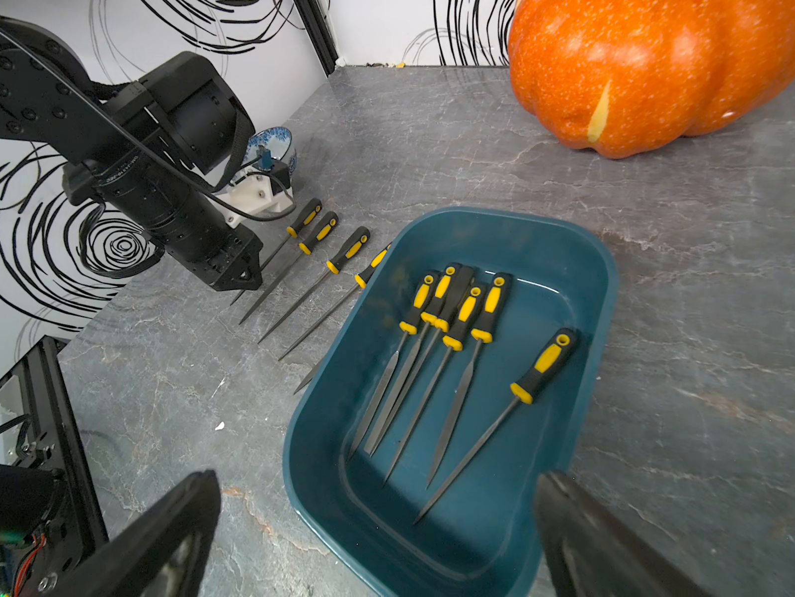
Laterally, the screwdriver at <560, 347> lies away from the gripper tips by 132 mm to the right.
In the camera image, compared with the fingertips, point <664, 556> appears lower.
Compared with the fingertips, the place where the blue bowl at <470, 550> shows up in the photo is lower.
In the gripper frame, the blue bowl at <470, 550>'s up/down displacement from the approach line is 144 mm down.
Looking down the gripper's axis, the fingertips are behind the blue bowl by 62 mm.
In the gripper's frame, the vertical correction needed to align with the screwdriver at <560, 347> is 51 mm down.
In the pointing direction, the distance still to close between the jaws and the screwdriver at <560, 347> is 141 mm.
